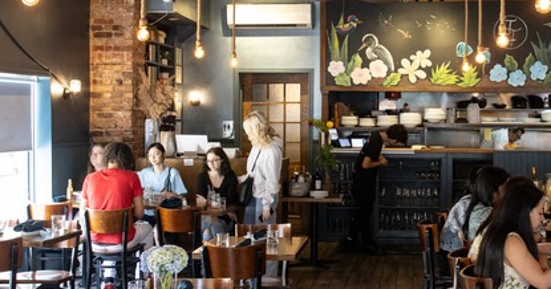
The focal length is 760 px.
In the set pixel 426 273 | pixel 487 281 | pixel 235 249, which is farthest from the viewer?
pixel 426 273

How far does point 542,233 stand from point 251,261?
8.24 feet

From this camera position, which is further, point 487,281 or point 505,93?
point 505,93

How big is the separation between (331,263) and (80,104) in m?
3.45

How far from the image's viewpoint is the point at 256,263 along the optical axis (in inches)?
185

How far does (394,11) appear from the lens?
439 inches

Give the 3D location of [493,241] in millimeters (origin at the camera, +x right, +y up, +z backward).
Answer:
(1117, -503, -3825)

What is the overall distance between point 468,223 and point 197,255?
197 cm

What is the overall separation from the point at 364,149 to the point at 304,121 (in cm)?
227

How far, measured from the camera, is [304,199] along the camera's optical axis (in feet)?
29.7

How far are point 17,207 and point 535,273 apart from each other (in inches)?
236

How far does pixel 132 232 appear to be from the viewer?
6992 mm

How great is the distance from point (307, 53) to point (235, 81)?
1.17 m

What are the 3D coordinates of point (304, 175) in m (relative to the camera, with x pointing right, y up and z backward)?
(0.37, -0.39, -9.48)

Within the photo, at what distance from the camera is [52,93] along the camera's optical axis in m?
8.44

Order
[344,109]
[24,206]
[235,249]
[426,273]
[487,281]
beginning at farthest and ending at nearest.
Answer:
1. [344,109]
2. [24,206]
3. [426,273]
4. [235,249]
5. [487,281]

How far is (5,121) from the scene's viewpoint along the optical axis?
7.97 m

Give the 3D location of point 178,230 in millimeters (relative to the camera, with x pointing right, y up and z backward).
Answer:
(-840, -751, -6840)

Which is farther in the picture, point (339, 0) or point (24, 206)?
point (339, 0)

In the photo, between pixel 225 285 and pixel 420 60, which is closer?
pixel 225 285

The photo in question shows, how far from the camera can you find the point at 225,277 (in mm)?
4695

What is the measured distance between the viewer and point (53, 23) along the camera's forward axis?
8.51m

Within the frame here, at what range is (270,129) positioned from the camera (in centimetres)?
807
